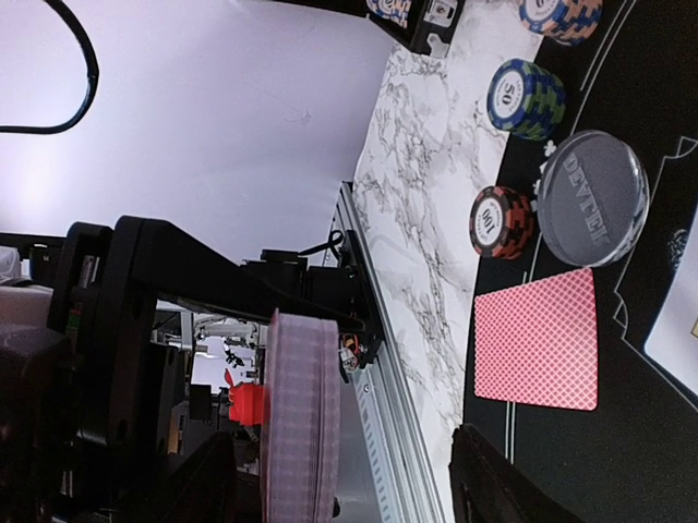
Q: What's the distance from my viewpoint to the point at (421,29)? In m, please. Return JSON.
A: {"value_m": 0.268}
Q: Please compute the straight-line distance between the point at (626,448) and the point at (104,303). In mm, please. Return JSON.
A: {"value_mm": 191}
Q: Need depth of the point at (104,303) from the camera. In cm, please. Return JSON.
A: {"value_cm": 9.2}
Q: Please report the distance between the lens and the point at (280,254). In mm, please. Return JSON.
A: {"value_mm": 427}
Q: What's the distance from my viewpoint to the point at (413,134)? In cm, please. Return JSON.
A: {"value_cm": 35.1}
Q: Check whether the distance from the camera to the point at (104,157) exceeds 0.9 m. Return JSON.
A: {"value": false}
